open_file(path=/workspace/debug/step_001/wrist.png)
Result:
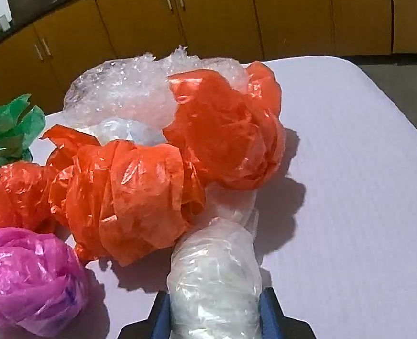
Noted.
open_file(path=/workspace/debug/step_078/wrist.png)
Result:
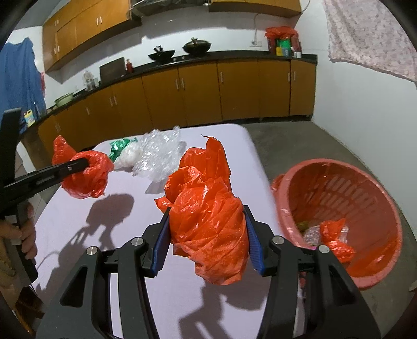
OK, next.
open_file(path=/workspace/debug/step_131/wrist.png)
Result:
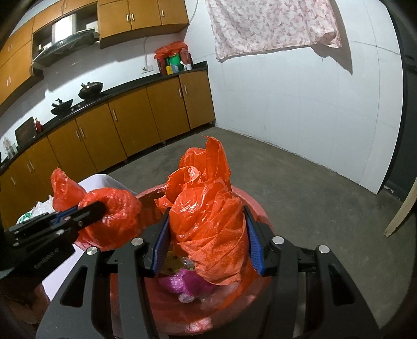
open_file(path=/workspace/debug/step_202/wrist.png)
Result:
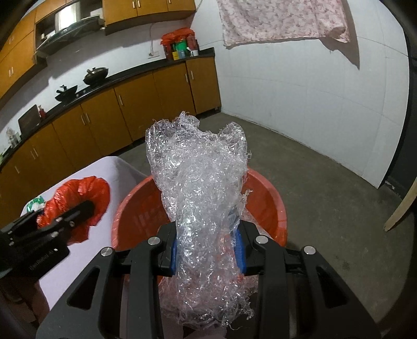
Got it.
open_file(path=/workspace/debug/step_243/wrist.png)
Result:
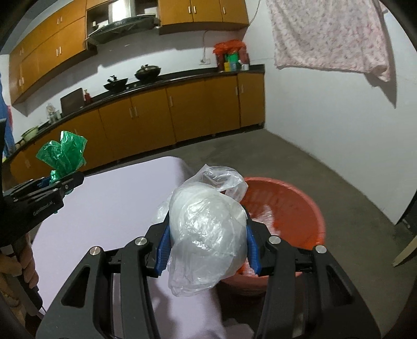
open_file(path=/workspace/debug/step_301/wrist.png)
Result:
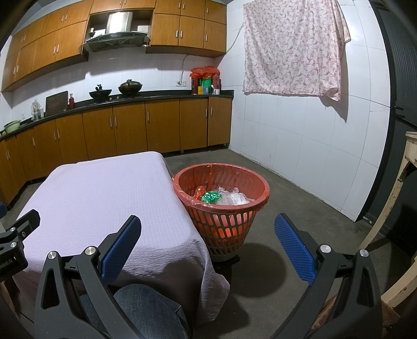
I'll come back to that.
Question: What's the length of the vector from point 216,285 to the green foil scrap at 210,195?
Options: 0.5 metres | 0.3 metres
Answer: 0.3 metres

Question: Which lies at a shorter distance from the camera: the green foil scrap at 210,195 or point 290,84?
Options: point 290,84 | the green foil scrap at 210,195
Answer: the green foil scrap at 210,195

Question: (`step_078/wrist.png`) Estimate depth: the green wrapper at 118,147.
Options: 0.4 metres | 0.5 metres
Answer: 0.4 metres

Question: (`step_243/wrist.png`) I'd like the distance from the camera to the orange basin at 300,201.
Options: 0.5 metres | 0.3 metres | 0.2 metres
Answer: 0.3 metres

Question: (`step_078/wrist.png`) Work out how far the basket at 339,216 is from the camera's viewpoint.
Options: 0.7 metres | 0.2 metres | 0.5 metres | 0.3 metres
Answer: 0.3 metres

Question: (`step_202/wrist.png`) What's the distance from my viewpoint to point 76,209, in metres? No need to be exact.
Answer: 0.1 metres

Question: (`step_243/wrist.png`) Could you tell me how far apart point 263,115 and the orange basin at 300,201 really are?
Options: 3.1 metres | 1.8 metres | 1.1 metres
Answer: 1.8 metres

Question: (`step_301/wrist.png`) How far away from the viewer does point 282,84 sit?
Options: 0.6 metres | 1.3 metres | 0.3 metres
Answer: 1.3 metres

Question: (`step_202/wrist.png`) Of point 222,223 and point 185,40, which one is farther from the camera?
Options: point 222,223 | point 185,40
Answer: point 185,40

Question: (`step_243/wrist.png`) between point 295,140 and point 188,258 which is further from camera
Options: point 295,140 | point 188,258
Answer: point 295,140

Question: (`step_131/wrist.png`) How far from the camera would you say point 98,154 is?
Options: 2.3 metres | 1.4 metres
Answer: 1.4 metres

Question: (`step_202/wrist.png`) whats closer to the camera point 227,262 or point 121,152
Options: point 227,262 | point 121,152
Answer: point 227,262

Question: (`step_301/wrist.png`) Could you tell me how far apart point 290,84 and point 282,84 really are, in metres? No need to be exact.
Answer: 0.1 metres

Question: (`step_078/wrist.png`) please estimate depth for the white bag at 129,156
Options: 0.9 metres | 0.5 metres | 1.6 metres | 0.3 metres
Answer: 0.3 metres

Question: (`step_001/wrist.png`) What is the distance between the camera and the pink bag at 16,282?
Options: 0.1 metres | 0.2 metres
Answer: 0.1 metres

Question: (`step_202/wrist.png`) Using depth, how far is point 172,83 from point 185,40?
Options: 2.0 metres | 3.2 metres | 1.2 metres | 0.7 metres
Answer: 0.7 metres

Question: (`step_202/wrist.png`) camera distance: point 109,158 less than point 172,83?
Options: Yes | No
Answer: Yes

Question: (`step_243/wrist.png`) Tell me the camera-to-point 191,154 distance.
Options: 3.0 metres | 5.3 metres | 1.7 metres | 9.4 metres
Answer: 1.7 metres

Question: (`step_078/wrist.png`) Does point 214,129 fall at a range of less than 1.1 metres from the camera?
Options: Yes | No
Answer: Yes

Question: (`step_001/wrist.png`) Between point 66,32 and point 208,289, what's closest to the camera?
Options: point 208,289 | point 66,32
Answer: point 208,289

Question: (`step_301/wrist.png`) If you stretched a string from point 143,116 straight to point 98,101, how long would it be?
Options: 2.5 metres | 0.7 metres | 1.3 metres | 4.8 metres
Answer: 0.7 metres

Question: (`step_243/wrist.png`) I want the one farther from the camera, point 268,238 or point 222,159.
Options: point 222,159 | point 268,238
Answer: point 222,159

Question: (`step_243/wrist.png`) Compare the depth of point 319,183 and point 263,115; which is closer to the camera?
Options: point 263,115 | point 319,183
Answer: point 319,183

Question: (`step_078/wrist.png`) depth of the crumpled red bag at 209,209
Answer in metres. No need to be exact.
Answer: 0.1 metres

